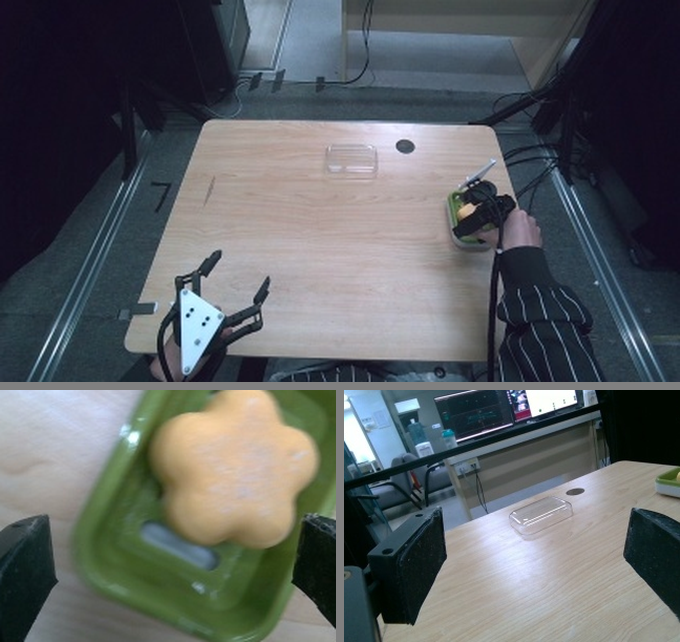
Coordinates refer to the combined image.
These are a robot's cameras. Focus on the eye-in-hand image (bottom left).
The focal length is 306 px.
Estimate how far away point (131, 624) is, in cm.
15.6
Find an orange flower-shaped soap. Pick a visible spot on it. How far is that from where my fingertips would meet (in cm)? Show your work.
Where the fingertips would meet: at (181, 539), depth ≈ 11.2 cm
Orange flower-shaped soap: at (235, 467), depth ≈ 11.1 cm
Forward = object depth - fingertip depth = 11.1 - 11.2 = -0.1 cm
Right of the fingertips ≈ 2.0 cm
Down from the fingertips ≈ -2.6 cm
Straight-line distance = sqrt(forward^2 + right^2 + down^2) = sqrt((-0.1)^2 + 2.0^2 + (-2.6)^2) = 3.3 cm
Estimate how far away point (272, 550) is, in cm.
14.7
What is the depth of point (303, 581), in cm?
9.6
